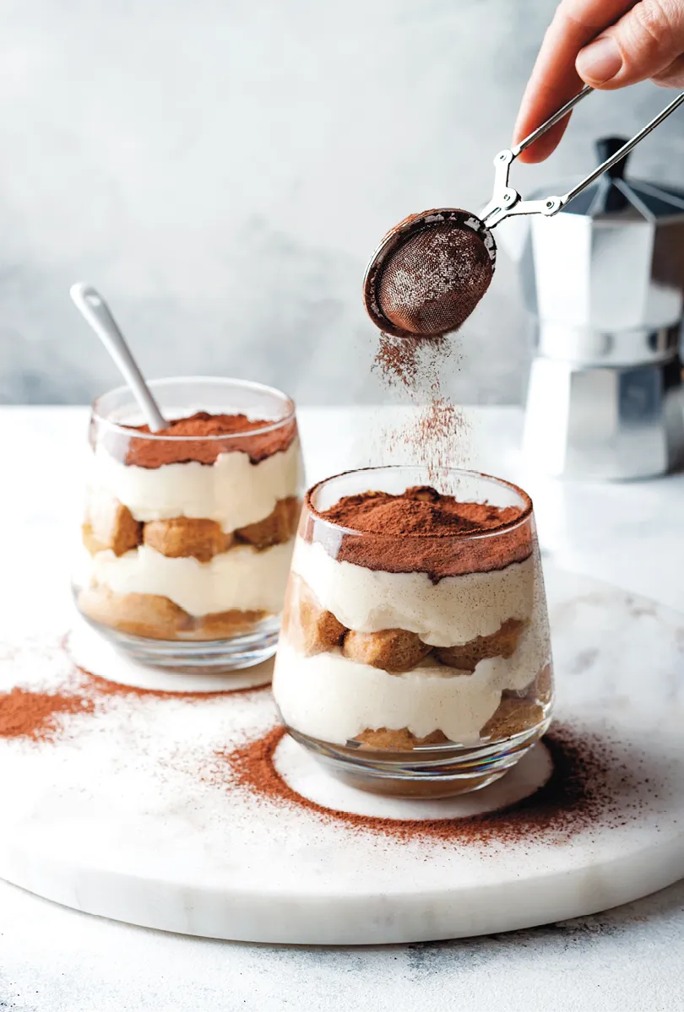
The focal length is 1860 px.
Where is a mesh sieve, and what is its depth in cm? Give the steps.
Position in the image: (430, 273)
Opposite edges: (378, 325), (480, 222)
Size in the image = √((480 - 378)² + (325 - 222)²) = 145 px
Actual size ≈ 4.7 cm
Depth = focal length × actual size / size in the image = 1860 × 4.7 / 145 = 60.3 cm
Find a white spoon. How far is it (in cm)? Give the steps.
Position in the image: (117, 350)
Opposite edges: (79, 281), (162, 428)
Size in the image = √((162 - 79)² + (428 - 281)²) = 169 px
Actual size ≈ 6.2 cm
Depth = focal length × actual size / size in the image = 1860 × 6.2 / 169 = 68.2 cm
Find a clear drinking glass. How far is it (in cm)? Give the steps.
Position in the image: (416, 640)
Opposite edges: (416, 469), (416, 794)
Size in the image = 794 - 469 = 325 px
Actual size ≈ 9.9 cm
Depth = focal length × actual size / size in the image = 1860 × 9.9 / 325 = 56.7 cm
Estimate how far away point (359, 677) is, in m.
0.56
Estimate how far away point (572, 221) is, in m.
0.88
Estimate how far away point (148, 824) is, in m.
0.57
